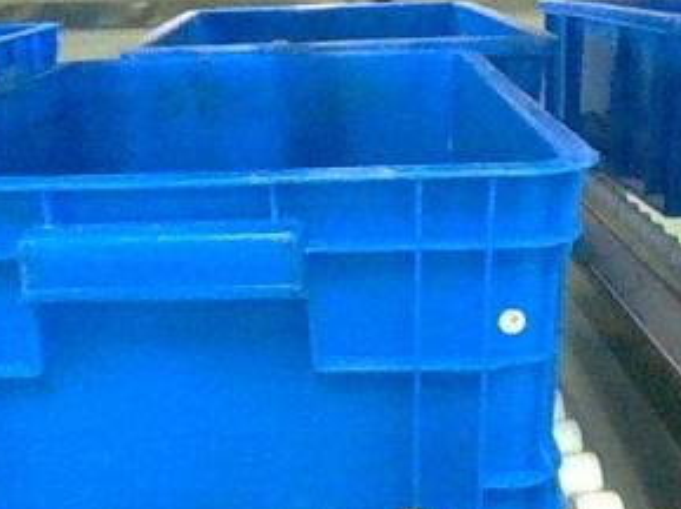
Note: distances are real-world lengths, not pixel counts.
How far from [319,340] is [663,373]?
271 millimetres

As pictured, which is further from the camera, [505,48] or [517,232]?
[505,48]

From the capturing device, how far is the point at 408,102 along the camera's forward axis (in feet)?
2.546

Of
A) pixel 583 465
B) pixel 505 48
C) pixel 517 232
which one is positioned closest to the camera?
pixel 517 232

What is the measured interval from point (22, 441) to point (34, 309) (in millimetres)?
64

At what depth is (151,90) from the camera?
0.773 metres

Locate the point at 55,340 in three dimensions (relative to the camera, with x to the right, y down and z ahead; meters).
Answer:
(-0.112, 0.034, 0.368)

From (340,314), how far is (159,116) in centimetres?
46.8

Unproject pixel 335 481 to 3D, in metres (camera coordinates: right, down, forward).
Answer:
(-0.002, 0.095, 0.387)

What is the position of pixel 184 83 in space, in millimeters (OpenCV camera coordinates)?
(-125, -137, 772)

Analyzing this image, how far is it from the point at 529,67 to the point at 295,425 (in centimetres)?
49.0

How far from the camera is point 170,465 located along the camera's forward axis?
1.261 ft

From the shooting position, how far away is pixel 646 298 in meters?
0.621

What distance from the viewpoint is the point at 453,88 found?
767 mm

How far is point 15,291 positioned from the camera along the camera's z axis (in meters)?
0.360

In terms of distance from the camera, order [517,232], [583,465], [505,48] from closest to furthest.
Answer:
[517,232] < [583,465] < [505,48]

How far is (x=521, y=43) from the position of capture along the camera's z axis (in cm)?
77.8

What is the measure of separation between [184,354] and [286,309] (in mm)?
45

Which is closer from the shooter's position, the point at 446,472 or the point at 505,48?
the point at 446,472

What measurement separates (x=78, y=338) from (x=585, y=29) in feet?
2.636

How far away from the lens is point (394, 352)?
0.361 meters

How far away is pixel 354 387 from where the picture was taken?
37.1cm
